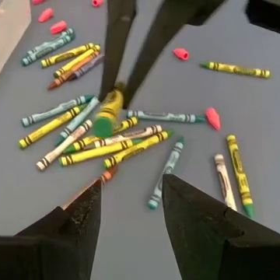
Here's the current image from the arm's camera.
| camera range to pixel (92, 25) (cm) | 38.1 |
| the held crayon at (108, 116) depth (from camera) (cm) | 9.6 |
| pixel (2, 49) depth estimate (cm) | 30.2 |
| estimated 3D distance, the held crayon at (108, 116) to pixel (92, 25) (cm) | 33.5 |
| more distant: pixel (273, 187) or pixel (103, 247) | pixel (273, 187) |
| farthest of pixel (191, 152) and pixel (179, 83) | pixel (179, 83) |
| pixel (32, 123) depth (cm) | 27.6 |
